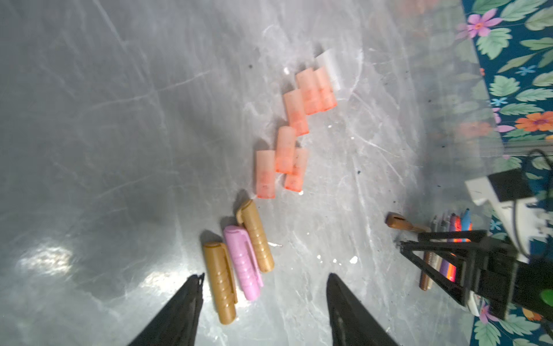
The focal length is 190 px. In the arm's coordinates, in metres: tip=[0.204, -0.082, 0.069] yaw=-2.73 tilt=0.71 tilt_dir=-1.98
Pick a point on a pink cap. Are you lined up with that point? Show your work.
Pink cap: pixel (239, 242)
Spot straight below the gripper: (224, 251)
Offset right in the image ≈ 0.011 m
Offset up in the image ≈ 0.004 m
Image right, in the arm's axes = (cos(yaw), sin(yaw)) = (cos(-2.73), sin(-2.73)) = (-0.916, -0.400)
Image up, in the arm's axes = (-sin(yaw), cos(yaw)) = (0.400, -0.916)
Move = offset right · image right + offset up · image up = 0.011 · (-0.916, -0.400) + 0.004 · (0.400, -0.916) = (-0.008, -0.008) m
New position = tip + move = (0.204, -0.082) + (-0.008, -0.008) = (0.196, -0.090) m
Distance to move = √((-0.008)² + (-0.008)²) = 0.011 m
Lined up (within 0.02 m)? 0.011 < 0.02, so yes
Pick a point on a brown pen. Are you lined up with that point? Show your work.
Brown pen: pixel (248, 219)
Spot straight below the gripper: (224, 251)
Offset right in the image ≈ 0.018 m
Offset up in the image ≈ 0.019 m
Image right, in the arm's axes = (cos(yaw), sin(yaw)) = (cos(-2.73), sin(-2.73)) = (-0.916, -0.400)
Image up, in the arm's axes = (-sin(yaw), cos(yaw)) = (0.400, -0.916)
Move = offset right · image right + offset up · image up = 0.018 · (-0.916, -0.400) + 0.019 · (0.400, -0.916) = (-0.009, -0.025) m
New position = tip + move = (0.204, -0.082) + (-0.009, -0.025) = (0.195, -0.107) m
Distance to move = √((-0.009)² + (-0.025)²) = 0.027 m
Lined up (within 0.02 m)? 0.027 ≥ 0.02, so no
